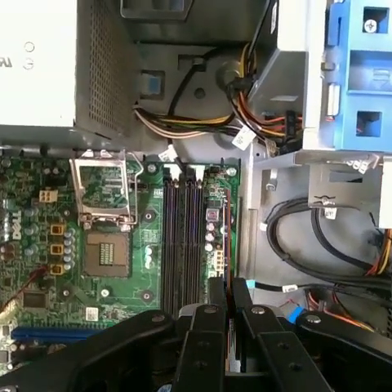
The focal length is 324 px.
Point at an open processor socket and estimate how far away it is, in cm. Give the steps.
Position in the image: (107, 249)
Opposite edges: (85, 253), (131, 255)
Span in the image = √((131 − 85)² + (255 − 253)²) = 46 px
Physical span ≈ 4.2 cm
Distance = focal length × physical span ÷ span in the image = 324 × 4.2 ÷ 46 = 29.6 cm
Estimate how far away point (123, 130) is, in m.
0.237
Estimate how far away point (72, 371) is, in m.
0.079
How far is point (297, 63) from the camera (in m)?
0.159
